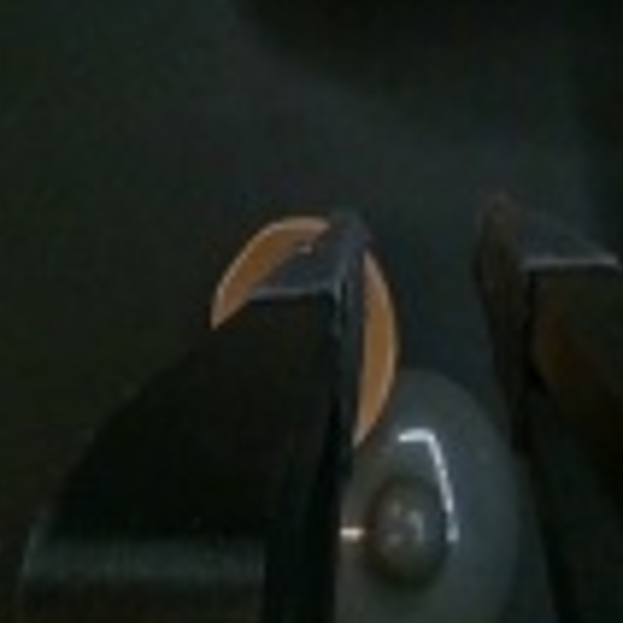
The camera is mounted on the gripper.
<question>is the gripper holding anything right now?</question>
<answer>it doesn't look like it, the jaws are open with nothing clearly gripped between them, though one is in front of an orange round thing.</answer>
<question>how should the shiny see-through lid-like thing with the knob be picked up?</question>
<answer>grip it gently by the round knob in the middle, since it may be breakable.</answer>
<question>Quick one: depth of the spot @ 8,155 (millimeters)? Reply in plain English.</question>
<answer>From where the picture was taken, the spot @ 8,155 is about 239 millimetres away.</answer>
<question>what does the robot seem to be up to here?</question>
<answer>it looks like it's reaching down with open jaws near a couple of round objects, maybe to pick one up.</answer>
<question>What's the 3D distance the spot @ 8,155 to the spot at 302,149 (millimeters)? Reply in plain English.</question>
<answer>The spot at 302,149 lies at a distance from the spot @ 8,155 of about 75 millimetres.</answer>
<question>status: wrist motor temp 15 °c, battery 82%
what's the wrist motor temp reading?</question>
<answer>15 °c</answer>
<question>Find the distance between the spot at 38,61 and the camera. Report lengths in millimeters. Reply in plain English.</question>
<answer>The camera is separated from the spot at 38,61 by 239 millimetres.</answer>
<question>the depth at the spot at 349,2 (millimeters)? Reply in plain English.</question>
<answer>In camera coordinates, the spot at 349,2 has a depth of 231 millimetres.</answer>
